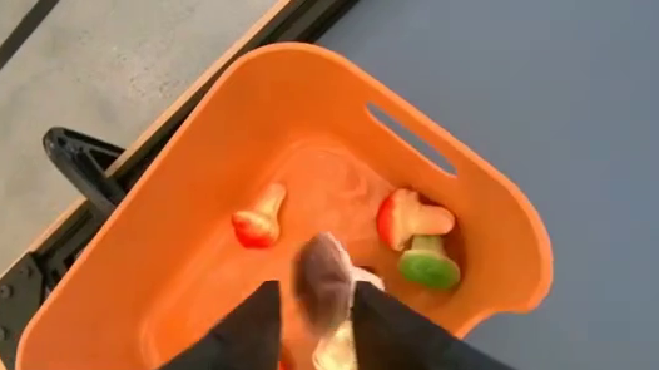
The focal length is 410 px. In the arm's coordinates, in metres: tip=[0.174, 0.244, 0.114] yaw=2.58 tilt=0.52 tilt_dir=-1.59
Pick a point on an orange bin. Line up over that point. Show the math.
Orange bin: pixel (282, 126)
Where the gripper would land: (354, 284)
Offset right in the image ≈ -0.032 m
Offset up in the image ≈ 0.083 m
Image right, in the arm's axes = (cos(yaw), sin(yaw)) = (cos(2.58), sin(2.58)) = (-0.846, 0.533)
Image up, in the arm's axes = (-sin(yaw), cos(yaw)) = (-0.533, -0.846)
Move = offset right · image right + offset up · image up = -0.032 · (-0.846, 0.533) + 0.083 · (-0.533, -0.846) = (-0.017, -0.087) m
New position = tip + move = (0.174, 0.244) + (-0.017, -0.087) = (0.157, 0.157) m
Distance to move = √((-0.017)² + (-0.087)²) = 0.089 m
Already lined up (within 0.02 m)? 0.089 ≥ 0.02, so no
